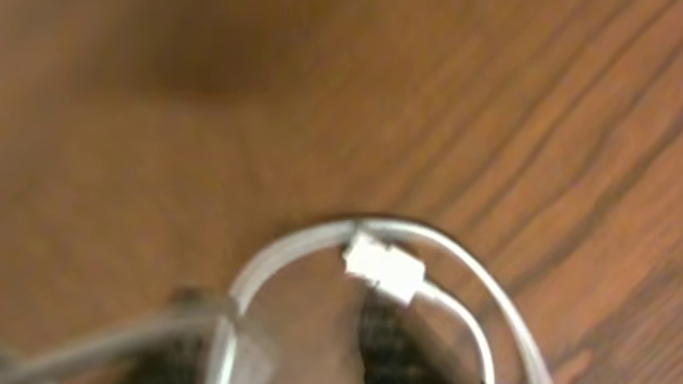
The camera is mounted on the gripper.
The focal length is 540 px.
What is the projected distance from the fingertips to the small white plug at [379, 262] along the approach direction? 9.3 cm from the fingertips.
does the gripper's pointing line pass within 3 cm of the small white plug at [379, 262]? no
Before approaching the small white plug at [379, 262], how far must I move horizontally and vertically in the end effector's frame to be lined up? The gripper should go 4.1 cm to the right and 5.2 cm down.
